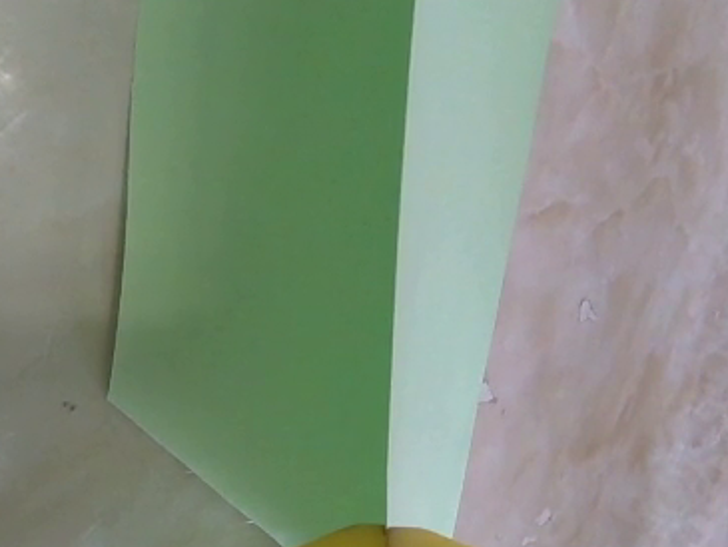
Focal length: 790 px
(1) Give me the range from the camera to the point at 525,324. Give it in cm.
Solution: 19.9 centimetres
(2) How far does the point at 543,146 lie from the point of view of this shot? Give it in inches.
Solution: 7.1 inches
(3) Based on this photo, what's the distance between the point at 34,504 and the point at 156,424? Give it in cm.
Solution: 1.9 centimetres
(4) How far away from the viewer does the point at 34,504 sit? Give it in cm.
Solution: 10.3 centimetres
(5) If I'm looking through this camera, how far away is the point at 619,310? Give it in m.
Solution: 0.248 metres
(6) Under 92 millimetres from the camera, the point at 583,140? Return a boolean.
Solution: false
